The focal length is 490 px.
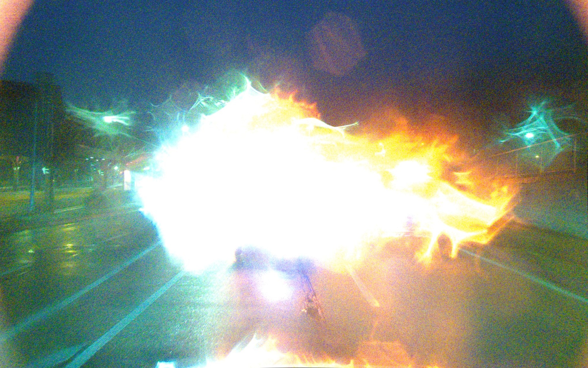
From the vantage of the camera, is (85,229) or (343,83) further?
(343,83)

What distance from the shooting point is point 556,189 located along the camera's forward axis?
14.0 metres

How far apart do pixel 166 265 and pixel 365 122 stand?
47989mm

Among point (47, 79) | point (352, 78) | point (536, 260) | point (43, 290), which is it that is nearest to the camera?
point (43, 290)

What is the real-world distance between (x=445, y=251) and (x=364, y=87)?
1792 inches

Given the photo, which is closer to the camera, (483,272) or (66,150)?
(483,272)

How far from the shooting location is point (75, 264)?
9.06 meters

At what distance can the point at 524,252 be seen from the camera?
9.59m

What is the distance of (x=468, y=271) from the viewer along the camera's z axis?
8356 millimetres

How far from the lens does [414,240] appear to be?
1074 cm

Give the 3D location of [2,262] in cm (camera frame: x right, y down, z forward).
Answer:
(-567, 148, 947)

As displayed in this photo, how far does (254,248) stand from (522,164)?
39.3ft

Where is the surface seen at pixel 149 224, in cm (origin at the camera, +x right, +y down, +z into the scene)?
(-524, 147, 1741)

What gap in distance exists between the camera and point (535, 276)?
7.86 m

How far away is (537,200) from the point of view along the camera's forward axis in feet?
50.8

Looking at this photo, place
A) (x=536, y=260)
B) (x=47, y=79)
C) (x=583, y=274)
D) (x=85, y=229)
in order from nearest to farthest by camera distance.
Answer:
(x=583, y=274)
(x=536, y=260)
(x=85, y=229)
(x=47, y=79)

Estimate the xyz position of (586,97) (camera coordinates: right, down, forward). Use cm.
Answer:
(2154, -594, 3702)

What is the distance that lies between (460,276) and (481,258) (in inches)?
89.9

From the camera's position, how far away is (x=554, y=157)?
1481 centimetres

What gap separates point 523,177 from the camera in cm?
1642

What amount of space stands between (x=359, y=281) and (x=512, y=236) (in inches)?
246

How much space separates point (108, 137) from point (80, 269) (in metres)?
26.6

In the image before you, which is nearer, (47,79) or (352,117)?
(47,79)
